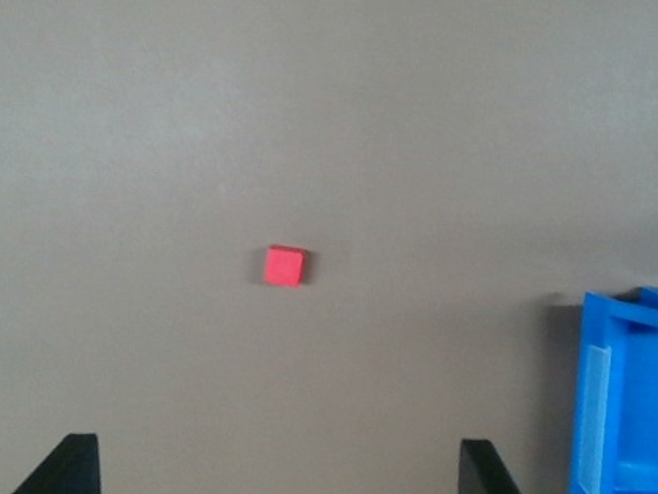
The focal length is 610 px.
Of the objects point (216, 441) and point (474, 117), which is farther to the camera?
point (216, 441)

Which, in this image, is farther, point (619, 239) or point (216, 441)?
point (216, 441)

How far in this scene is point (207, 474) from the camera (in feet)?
2.23

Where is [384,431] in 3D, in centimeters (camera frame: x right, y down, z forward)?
(6.0, 20.0, 66.5)

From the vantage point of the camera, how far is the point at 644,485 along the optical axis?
66.0cm

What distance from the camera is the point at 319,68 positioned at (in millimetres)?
625

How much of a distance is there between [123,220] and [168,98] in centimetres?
13.7

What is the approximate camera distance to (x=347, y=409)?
0.66 meters

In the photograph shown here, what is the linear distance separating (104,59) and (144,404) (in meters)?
0.37

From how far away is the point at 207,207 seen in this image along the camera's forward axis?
646mm

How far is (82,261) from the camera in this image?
0.66 m

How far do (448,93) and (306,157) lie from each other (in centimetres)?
15.8

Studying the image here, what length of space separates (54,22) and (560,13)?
1.701 feet

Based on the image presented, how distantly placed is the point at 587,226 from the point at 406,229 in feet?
0.61

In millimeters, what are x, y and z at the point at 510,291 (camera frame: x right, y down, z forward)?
(189, 46, 642)

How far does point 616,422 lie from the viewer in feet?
1.92

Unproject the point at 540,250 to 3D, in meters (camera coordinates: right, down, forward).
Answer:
(0.219, 0.003, 0.636)

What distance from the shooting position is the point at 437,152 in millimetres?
630

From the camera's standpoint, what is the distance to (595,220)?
0.63m

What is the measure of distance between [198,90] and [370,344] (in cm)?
32.2

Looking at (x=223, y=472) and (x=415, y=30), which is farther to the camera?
(x=223, y=472)
